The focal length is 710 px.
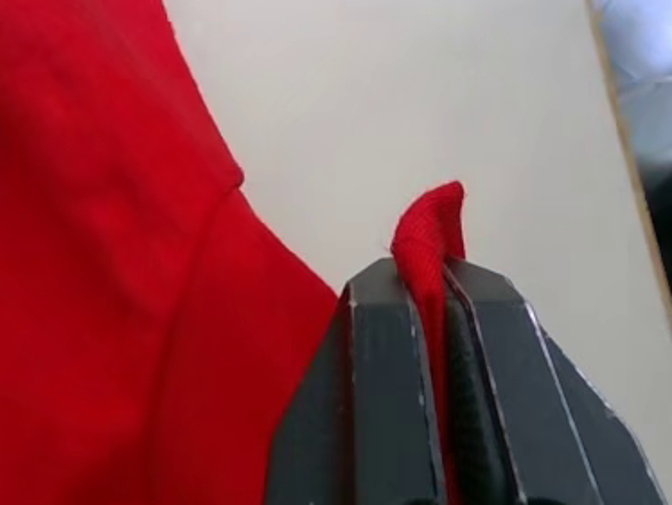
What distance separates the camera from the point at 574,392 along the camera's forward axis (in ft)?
0.218

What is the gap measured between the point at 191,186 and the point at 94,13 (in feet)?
0.189

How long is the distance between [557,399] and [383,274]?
26 millimetres

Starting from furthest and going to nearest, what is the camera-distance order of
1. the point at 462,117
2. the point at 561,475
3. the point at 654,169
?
1. the point at 654,169
2. the point at 462,117
3. the point at 561,475

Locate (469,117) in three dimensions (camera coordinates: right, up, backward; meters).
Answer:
(0.040, 0.040, -0.208)

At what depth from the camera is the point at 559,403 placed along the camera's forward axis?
65 mm

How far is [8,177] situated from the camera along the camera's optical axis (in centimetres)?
15.8

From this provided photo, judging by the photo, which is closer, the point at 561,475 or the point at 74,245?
the point at 561,475

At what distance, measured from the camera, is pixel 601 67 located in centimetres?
23.3

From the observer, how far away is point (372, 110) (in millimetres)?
200

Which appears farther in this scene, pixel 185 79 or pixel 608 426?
pixel 185 79

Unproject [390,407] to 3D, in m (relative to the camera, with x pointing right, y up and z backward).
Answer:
(0.005, -0.014, -0.064)

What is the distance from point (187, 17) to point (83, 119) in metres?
0.054

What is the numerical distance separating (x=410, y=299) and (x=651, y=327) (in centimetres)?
13.6

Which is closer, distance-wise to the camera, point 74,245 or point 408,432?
point 408,432

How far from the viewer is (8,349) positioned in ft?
0.478

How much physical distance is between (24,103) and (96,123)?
1.6cm

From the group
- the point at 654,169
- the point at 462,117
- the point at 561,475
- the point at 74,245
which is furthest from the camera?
the point at 654,169

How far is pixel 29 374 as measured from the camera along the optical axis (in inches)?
5.66

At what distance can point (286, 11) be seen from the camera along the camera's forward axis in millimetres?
211

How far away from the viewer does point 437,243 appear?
0.092 m

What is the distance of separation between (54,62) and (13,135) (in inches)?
0.77

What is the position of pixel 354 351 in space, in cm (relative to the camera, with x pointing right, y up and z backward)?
(0.2, -1.0, -6.9)
